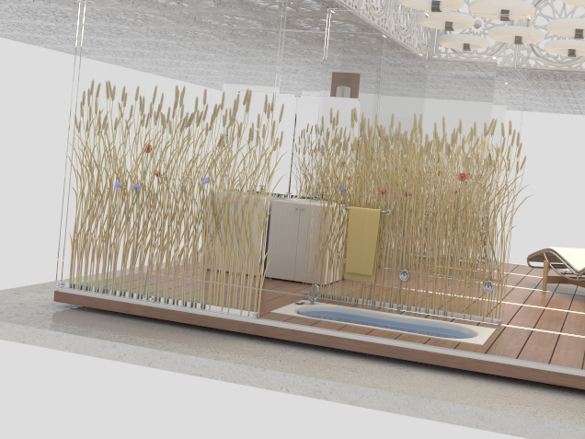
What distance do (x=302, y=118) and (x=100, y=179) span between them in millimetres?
2684

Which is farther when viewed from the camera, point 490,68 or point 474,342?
point 490,68

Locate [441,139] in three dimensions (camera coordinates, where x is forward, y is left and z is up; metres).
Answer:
(6.91, -1.28, 0.69)

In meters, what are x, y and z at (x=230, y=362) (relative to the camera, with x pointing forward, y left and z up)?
(5.60, 0.41, -0.96)

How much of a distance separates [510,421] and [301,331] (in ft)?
5.89

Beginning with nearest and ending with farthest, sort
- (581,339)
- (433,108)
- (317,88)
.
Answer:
(581,339) → (433,108) → (317,88)

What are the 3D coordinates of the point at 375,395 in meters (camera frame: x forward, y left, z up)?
(5.21, -0.53, -1.11)

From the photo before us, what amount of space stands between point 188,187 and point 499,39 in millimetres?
2857

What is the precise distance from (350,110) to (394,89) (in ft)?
1.43

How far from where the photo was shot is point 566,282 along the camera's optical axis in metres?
9.17

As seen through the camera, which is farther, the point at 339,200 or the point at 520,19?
the point at 339,200

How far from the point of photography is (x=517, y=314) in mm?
7404

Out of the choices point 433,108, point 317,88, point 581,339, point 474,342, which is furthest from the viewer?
point 317,88

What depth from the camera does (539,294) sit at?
8734 mm

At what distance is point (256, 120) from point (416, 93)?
1599mm

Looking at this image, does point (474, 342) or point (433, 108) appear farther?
point (433, 108)

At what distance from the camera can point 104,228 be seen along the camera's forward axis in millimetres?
6723

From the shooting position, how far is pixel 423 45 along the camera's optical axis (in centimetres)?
694

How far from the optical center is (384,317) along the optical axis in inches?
271

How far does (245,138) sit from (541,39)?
5371mm

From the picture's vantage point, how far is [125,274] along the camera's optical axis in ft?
21.9

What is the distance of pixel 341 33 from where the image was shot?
7.21 metres

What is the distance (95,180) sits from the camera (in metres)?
6.74
